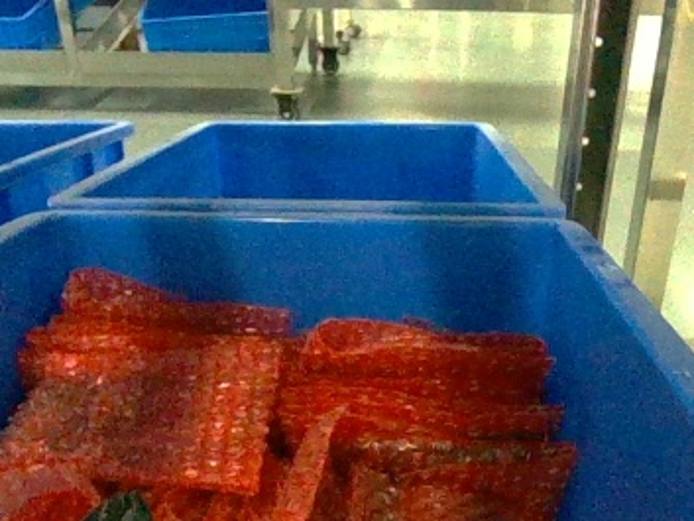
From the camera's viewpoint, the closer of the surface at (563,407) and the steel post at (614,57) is the surface at (563,407).
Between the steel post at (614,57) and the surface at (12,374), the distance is 577 mm.
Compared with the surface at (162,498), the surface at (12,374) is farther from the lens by 99 mm.
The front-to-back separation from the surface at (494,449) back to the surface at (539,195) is 179 mm.
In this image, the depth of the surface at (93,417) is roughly 392 mm.
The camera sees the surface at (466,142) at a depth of 941 mm.
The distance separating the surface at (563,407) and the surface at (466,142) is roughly 573 mm.
